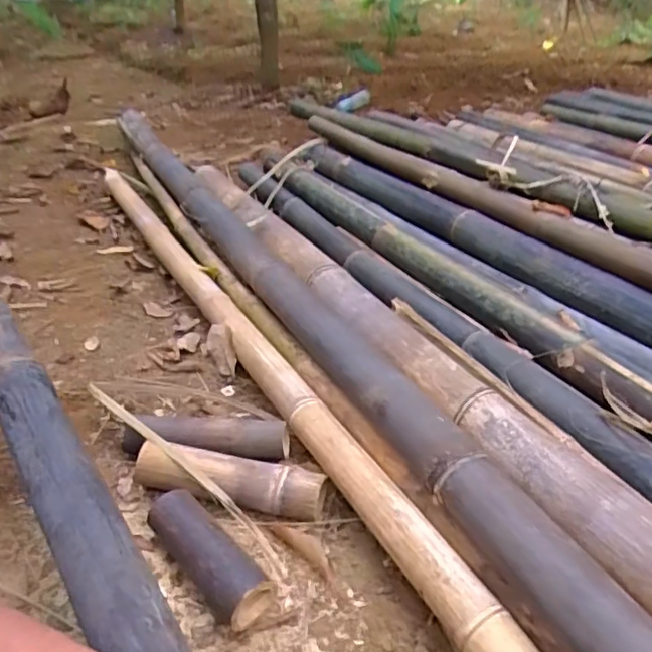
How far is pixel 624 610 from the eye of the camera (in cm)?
50.5

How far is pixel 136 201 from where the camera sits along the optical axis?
5.966 feet

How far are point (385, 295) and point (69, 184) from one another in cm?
144.5

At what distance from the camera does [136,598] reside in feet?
1.549

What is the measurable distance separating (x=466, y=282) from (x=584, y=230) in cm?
26.2

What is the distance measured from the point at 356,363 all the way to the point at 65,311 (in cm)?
74.8

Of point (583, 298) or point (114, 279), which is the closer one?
point (583, 298)

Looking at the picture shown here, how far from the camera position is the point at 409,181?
5.258ft

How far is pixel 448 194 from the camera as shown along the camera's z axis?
1477 mm

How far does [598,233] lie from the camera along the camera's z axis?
46.29 inches

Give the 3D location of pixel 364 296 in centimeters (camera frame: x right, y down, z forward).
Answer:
(7.2, -5.5, 110.8)

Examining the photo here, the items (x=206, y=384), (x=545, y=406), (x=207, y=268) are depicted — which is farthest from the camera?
(x=207, y=268)

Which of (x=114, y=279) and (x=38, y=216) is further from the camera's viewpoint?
(x=38, y=216)

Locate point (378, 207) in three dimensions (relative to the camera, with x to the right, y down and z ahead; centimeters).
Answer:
(14.0, -31.3, 158.0)

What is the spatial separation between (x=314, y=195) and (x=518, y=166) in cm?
56.6

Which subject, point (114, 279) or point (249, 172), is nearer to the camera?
point (114, 279)

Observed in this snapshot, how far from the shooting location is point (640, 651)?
48.2 centimetres

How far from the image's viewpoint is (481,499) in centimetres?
62.6

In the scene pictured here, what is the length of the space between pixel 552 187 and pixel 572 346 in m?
0.508

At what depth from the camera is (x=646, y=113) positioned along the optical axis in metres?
2.081

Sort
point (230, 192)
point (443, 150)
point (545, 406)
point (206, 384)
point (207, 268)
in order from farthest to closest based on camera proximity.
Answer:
point (230, 192), point (443, 150), point (207, 268), point (206, 384), point (545, 406)

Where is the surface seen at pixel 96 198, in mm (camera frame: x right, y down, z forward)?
(-769, -426, 1997)

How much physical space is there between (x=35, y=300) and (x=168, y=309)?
305 millimetres
